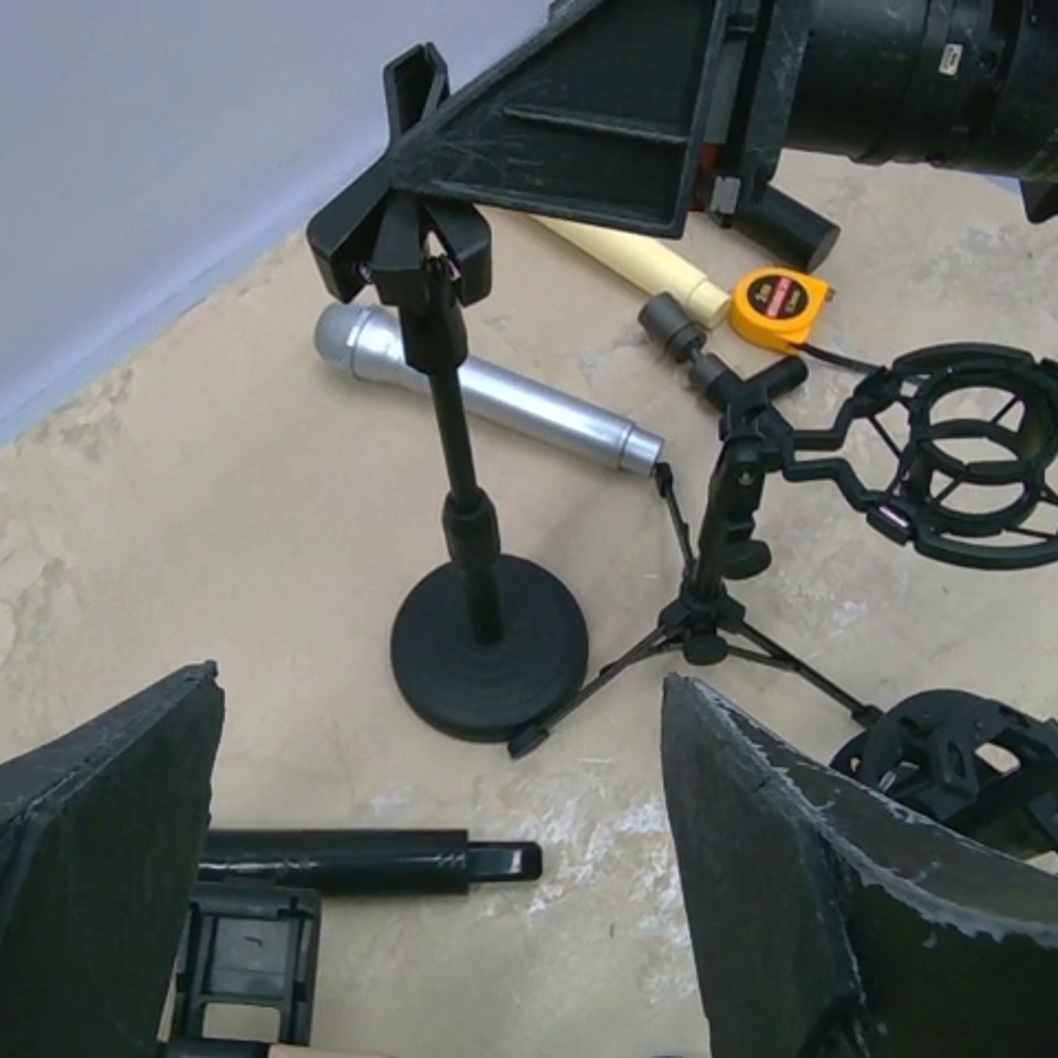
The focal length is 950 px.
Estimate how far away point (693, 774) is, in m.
0.122
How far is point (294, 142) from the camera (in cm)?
70.5
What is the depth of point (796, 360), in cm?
60.0
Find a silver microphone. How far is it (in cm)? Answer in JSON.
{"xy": [514, 402], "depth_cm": 58.3}
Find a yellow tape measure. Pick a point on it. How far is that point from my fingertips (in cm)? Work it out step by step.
Where the fingertips would meet: pixel (441, 693), depth: about 14.8 cm
Yellow tape measure: pixel (779, 298), depth: about 62.4 cm
Forward = object depth - fingertip depth = 62.4 - 14.8 = 47.6 cm
Right of the fingertips: about 19.7 cm
Down from the fingertips: about -18.2 cm
Straight-line distance = sqrt(forward^2 + right^2 + down^2) = sqrt(47.6^2 + 19.7^2 + (-18.2)^2) = 54.6 cm
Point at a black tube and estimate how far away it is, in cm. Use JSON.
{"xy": [331, 860], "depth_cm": 45.2}
